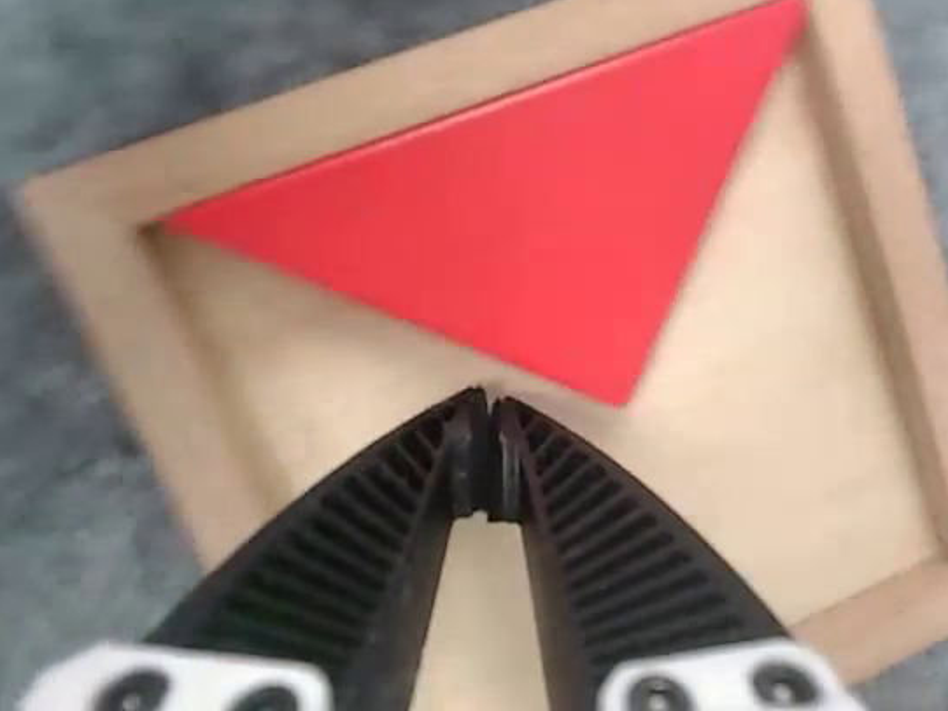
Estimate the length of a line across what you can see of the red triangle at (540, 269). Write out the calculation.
True size ≈ 4.9 cm
Opposite edges: (481, 103), (584, 393)
Size in pixels = √((584 - 481)² + (393 - 103)²) = 308 px
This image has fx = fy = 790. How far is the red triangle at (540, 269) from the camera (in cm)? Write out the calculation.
Depth = focal length · true size / size in pixels = 790 · 4.9 / 308 = 12.6 cm
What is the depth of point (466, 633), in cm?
13.3
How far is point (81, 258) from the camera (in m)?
0.111
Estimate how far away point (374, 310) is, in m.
0.126
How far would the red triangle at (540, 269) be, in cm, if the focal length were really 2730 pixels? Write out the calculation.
Depth = focal length · true size / size in pixels = 2730 · 4.9 / 308 = 43.4 cm
